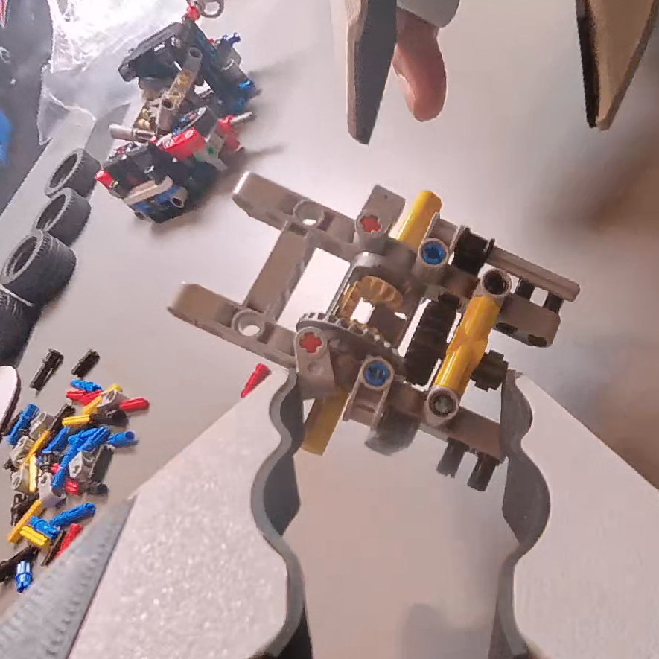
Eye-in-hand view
### Which is the more faraway one, point column 481, row 130 or point column 237, row 464?
Options: point column 481, row 130 | point column 237, row 464
point column 481, row 130

### Which is the more faraway one, point column 258, row 19 or point column 450, row 118?
Options: point column 258, row 19 | point column 450, row 118
point column 258, row 19

### Which is the more faraway one, point column 511, row 78 or point column 492, row 515?
Options: point column 511, row 78 | point column 492, row 515
point column 511, row 78

### How far is point column 237, row 464 located from point column 258, row 19?
Options: 16.2 in | 9.8 in
16.2 in

### Straight-line distance, point column 511, row 78 to point column 492, row 515?
Options: 12.8 in | 7.0 in
7.0 in

